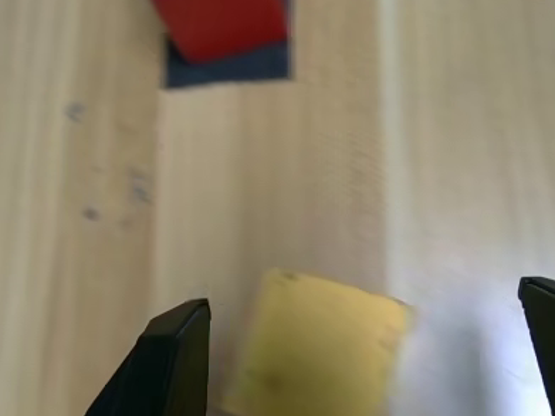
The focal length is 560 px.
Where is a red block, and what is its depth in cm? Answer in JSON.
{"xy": [220, 12], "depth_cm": 18.7}
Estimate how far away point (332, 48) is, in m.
0.20
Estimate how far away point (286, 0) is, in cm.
21.0
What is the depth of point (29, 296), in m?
0.20
